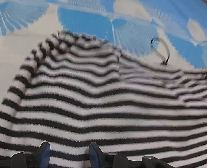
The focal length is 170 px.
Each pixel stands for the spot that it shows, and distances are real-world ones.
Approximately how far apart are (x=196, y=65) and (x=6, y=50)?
1.444ft

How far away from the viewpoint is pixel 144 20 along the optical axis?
17.51 inches

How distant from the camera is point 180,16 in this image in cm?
57.8

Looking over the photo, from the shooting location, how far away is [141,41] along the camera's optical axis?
1.221 feet

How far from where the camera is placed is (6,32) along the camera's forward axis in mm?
268

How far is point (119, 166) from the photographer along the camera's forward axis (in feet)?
0.28

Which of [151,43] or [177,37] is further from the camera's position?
[177,37]

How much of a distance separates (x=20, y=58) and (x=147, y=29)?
31.8 centimetres

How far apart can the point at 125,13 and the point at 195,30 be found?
0.32 meters

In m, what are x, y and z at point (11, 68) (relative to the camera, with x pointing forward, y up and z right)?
(0.229, 0.027, -0.137)

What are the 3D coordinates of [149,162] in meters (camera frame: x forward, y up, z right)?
(0.090, -0.045, 0.029)

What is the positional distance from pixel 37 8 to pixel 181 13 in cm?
56.1

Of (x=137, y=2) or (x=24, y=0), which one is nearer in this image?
(x=24, y=0)

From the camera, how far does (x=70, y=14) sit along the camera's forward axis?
0.35 m

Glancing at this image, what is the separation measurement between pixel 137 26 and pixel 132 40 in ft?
0.24

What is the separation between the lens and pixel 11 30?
0.27 metres

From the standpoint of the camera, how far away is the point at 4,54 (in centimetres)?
23.9

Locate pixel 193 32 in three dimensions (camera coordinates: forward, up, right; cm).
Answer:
(53.6, 19.6, 33.7)

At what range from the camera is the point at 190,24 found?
1.876 ft

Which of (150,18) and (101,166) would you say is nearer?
(101,166)

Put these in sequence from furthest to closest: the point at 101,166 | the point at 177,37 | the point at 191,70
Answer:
the point at 177,37 > the point at 191,70 > the point at 101,166

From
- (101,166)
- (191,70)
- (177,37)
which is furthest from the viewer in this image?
(177,37)

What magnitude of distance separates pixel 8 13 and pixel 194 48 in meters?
0.51
